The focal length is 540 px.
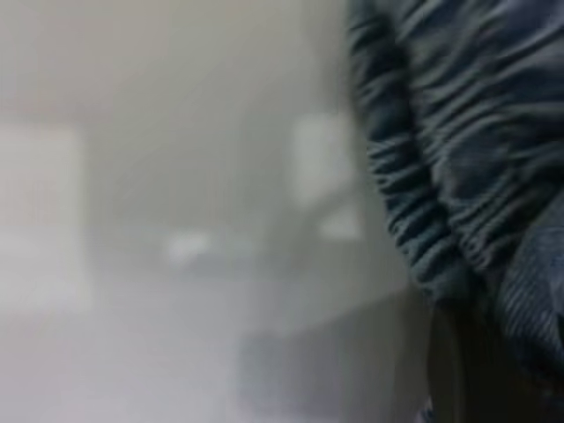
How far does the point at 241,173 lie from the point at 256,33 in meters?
0.034

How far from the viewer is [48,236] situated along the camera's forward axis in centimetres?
12.5

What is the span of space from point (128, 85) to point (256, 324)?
0.069m

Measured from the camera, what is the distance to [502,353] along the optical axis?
0.100 meters

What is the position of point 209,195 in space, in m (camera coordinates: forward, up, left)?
(0.135, 0.006, 0.020)

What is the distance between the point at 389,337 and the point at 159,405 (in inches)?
2.63

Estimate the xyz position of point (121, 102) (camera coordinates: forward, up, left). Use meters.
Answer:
(0.124, 0.026, 0.038)

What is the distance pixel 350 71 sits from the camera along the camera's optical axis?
0.460ft

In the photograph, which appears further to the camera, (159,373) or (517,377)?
(159,373)

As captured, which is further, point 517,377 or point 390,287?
point 390,287

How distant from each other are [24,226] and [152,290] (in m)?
0.033

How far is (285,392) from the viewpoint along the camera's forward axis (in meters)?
0.152

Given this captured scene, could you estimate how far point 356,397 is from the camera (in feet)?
0.522

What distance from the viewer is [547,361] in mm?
96

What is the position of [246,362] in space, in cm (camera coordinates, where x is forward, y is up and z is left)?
(14.6, -3.9, 1.1)

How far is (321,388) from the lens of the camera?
0.508 feet

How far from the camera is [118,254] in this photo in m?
0.131

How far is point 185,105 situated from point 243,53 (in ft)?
0.062

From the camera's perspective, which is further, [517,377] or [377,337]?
[377,337]

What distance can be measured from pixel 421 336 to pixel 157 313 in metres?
0.078

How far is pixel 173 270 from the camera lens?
0.445 ft
